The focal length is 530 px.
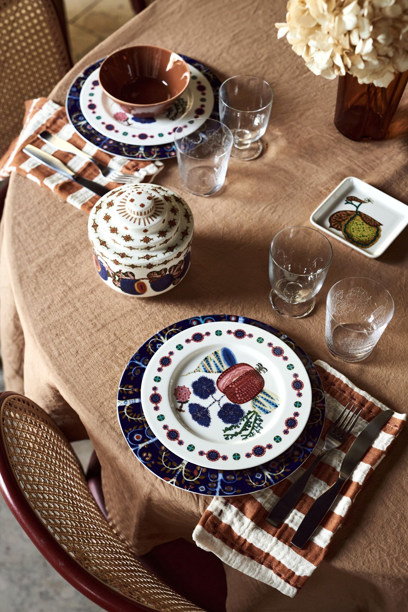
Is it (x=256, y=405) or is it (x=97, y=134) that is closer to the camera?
(x=256, y=405)

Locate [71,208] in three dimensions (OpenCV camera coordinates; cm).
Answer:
(-23, -17, 93)

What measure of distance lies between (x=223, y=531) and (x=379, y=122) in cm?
78

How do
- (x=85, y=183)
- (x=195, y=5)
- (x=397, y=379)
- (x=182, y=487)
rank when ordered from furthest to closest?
(x=195, y=5)
(x=85, y=183)
(x=397, y=379)
(x=182, y=487)

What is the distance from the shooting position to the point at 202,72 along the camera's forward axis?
1.10m

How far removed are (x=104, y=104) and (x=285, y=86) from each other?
0.38 metres

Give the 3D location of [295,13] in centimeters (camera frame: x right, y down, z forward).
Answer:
(13, -42, 75)

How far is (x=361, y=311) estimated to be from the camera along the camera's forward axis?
83cm

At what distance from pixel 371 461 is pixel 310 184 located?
52cm

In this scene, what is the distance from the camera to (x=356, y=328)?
0.83 metres

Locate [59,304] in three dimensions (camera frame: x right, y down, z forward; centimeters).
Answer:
(-23, 0, 83)

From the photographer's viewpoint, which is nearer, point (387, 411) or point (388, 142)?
point (387, 411)

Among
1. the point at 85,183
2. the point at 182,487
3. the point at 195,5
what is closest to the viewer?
the point at 182,487

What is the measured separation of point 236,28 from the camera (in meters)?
1.22

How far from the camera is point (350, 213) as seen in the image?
936mm

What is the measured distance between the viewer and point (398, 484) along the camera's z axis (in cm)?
68

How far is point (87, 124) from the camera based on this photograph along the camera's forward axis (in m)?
1.01

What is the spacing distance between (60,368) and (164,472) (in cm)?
23

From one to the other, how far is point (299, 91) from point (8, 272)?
0.70 m

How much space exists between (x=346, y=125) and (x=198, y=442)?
0.69m

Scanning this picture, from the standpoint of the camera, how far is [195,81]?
1.08 metres

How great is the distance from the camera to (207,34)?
3.92 ft

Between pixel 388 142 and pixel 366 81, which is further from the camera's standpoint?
pixel 388 142
